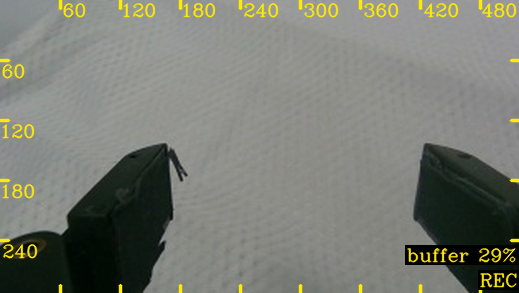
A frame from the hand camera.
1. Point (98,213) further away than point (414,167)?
no
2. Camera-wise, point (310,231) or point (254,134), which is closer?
Going with point (310,231).
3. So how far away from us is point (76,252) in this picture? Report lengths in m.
Maybe 0.069 meters.
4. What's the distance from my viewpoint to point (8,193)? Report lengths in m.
Roughly 0.206 meters.
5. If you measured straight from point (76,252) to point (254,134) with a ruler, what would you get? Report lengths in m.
I get 0.158 meters.
